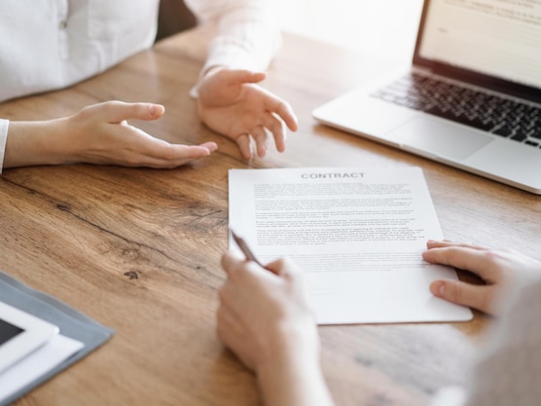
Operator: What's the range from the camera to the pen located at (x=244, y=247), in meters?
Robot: approx. 0.944 m
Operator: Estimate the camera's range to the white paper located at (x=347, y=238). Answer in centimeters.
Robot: approx. 105.4 cm
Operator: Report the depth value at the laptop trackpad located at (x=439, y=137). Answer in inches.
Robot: approx. 48.1 in
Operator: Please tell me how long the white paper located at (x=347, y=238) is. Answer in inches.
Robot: approx. 10.8 in
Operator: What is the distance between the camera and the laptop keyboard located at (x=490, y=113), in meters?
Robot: approx. 1.265 m
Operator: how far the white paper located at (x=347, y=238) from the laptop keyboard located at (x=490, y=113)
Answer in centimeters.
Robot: approx. 30.9 cm
